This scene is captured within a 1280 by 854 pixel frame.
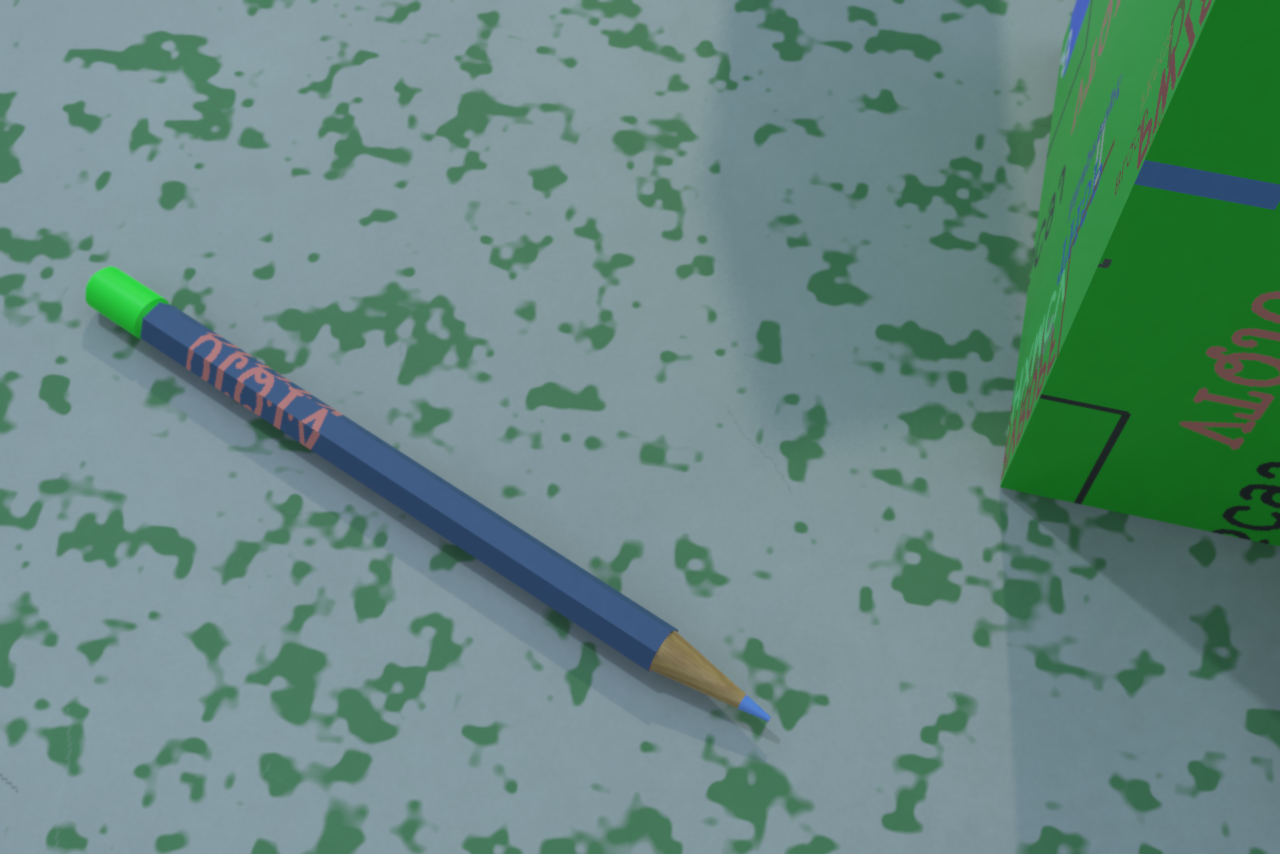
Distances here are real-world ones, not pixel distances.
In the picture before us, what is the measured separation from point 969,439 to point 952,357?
0.052 feet

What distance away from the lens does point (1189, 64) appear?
15.3 centimetres

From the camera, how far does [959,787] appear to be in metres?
0.211

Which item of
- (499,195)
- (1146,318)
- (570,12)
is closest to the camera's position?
(1146,318)

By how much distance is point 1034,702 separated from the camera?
0.712ft

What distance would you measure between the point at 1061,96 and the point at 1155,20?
0.286 ft

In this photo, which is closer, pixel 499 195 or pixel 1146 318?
pixel 1146 318

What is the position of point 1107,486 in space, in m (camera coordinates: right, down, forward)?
(0.072, 0.009, 0.226)

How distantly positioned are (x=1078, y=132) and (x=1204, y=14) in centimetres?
8.1

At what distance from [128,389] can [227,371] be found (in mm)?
20

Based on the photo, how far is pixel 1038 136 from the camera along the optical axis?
0.892ft

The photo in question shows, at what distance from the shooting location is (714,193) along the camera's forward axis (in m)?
0.265

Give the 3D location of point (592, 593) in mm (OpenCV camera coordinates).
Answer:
(-7, 25, 218)

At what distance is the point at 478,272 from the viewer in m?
0.257

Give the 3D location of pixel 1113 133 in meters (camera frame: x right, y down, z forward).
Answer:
(0.062, -0.038, 0.194)

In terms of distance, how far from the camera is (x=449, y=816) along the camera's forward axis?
209 millimetres

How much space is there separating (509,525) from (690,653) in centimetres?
3.4

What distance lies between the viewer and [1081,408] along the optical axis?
210mm

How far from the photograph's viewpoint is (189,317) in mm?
246

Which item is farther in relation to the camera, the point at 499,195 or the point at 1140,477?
the point at 499,195

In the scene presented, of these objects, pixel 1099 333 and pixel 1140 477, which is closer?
pixel 1099 333

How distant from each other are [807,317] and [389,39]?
0.101 meters

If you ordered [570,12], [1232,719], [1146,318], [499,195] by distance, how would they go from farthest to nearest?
[570,12] → [499,195] → [1232,719] → [1146,318]
